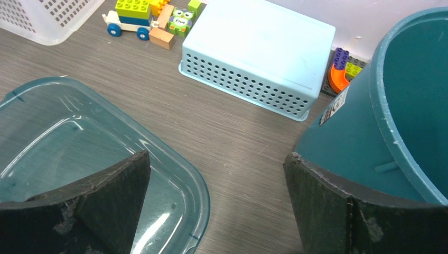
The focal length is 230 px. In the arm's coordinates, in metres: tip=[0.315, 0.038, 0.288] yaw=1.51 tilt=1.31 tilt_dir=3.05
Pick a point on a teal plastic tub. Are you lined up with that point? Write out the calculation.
Teal plastic tub: pixel (375, 138)
Where the gripper would land if it went straight down: (203, 200)
Error right in the picture ≈ 0.139 m
Error up in the picture ≈ 0.027 m
Picture right, in the arm's axes = (cos(yaw), sin(yaw)) = (cos(1.51), sin(1.51)) = (0.061, 0.998)
Picture up, in the arm's axes = (-sin(yaw), cos(yaw)) = (-0.998, 0.061)
Move = error right × picture right + error up × picture up = 0.139 × (0.061, 0.998) + 0.027 × (-0.998, 0.061) = (-0.018, 0.140) m
Goal = tip + move = (0.315, 0.038) + (-0.018, 0.140) = (0.297, 0.178) m
Distance to move = √((-0.018)² + 0.140²) = 0.141 m
Lined up (within 0.02 m)? 0.141 ≥ 0.02, so no
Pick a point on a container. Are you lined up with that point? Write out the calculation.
Container: pixel (69, 135)
Where the gripper would land if it went straight down: (203, 200)
Error right in the picture ≈ -0.246 m
Error up in the picture ≈ 0.122 m
Picture right, in the arm's axes = (cos(yaw), sin(yaw)) = (cos(1.51), sin(1.51)) = (0.061, 0.998)
Picture up, in the arm's axes = (-sin(yaw), cos(yaw)) = (-0.998, 0.061)
Move = error right × picture right + error up × picture up = -0.246 × (0.061, 0.998) + 0.122 × (-0.998, 0.061) = (-0.137, -0.238) m
Goal = tip + move = (0.315, 0.038) + (-0.137, -0.238) = (0.178, -0.200) m
Distance to move = √((-0.137)² + (-0.238)²) = 0.275 m
Lined up (within 0.02 m)? 0.275 ≥ 0.02, so no
